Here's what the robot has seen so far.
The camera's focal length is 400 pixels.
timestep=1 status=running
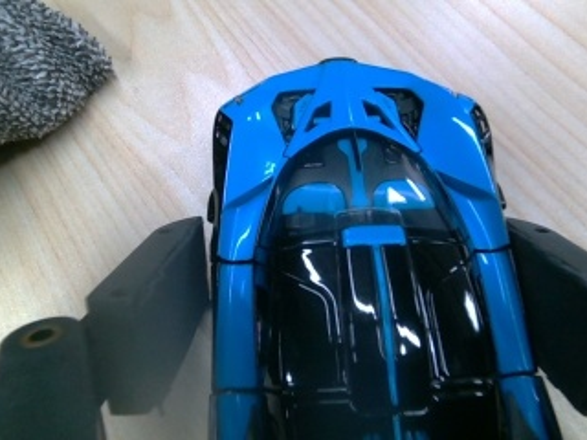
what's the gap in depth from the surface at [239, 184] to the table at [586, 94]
That's about 43 millimeters.

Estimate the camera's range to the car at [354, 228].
75 millimeters.

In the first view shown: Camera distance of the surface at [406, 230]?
75 millimeters, roughly.

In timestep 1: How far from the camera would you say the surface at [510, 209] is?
Around 110 millimeters.

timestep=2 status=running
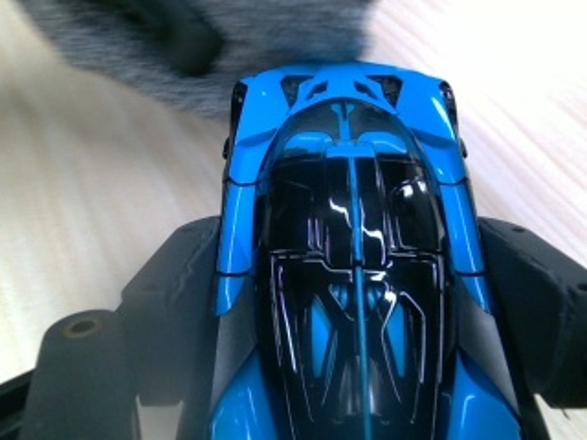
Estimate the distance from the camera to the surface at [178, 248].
Close to 78 millimeters.

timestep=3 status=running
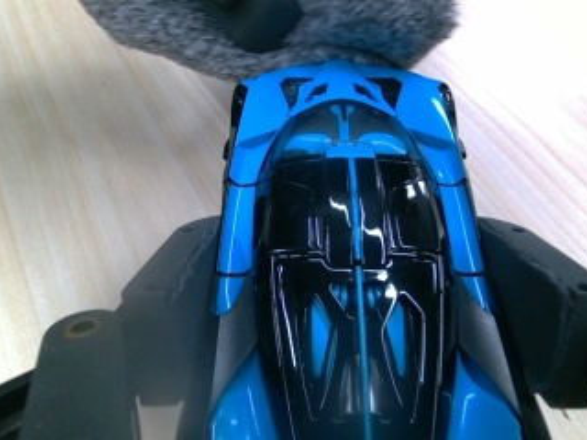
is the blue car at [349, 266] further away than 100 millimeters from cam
No.

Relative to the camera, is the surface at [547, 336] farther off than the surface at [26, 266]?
No.

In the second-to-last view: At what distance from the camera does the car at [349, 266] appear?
The camera is 72 millimeters from the car at [349, 266].

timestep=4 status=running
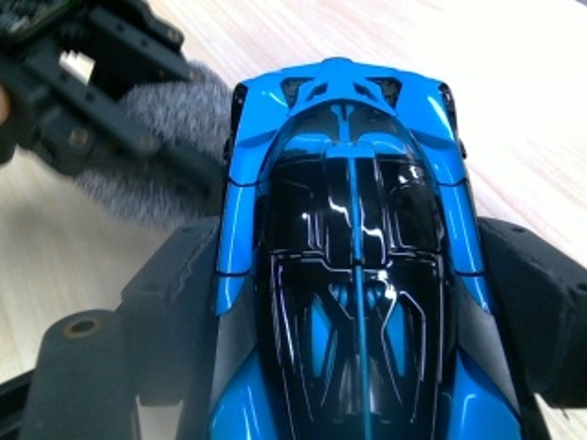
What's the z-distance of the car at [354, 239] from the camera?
That's 75 millimeters.

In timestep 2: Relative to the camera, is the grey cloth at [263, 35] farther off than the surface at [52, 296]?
No.

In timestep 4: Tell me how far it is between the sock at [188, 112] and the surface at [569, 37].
About 329 millimeters, straight-line.

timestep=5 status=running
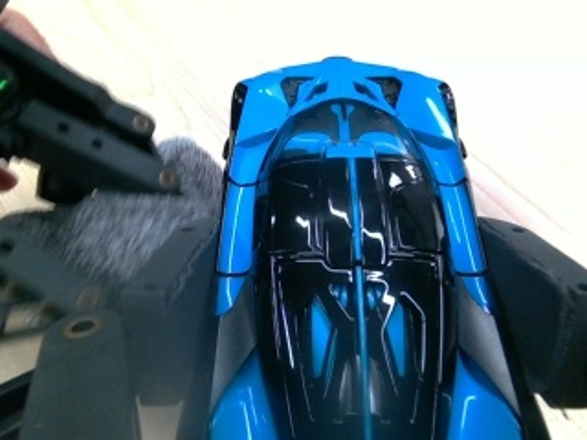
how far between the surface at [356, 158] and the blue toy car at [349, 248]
Roughly 21 millimeters in a straight line.

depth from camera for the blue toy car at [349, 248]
Maybe 74 millimeters.

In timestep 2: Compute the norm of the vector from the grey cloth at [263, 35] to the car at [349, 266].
Looks like 103 millimeters.

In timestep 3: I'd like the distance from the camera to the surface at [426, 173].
Roughly 84 millimeters from the viewpoint.

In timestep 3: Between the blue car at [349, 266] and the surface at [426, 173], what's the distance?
That's roughly 29 millimeters.

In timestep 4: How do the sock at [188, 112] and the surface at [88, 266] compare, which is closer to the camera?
Should be the sock at [188, 112].

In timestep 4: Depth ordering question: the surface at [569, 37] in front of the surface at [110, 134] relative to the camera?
No.

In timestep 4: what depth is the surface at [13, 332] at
203 millimeters or so.

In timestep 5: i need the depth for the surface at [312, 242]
I'd say 76 millimeters.

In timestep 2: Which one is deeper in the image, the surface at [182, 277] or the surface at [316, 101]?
The surface at [316, 101] is the more distant one.

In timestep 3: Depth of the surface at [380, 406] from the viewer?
Roughly 63 millimeters from the viewpoint.

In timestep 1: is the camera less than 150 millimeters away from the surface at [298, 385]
Yes.

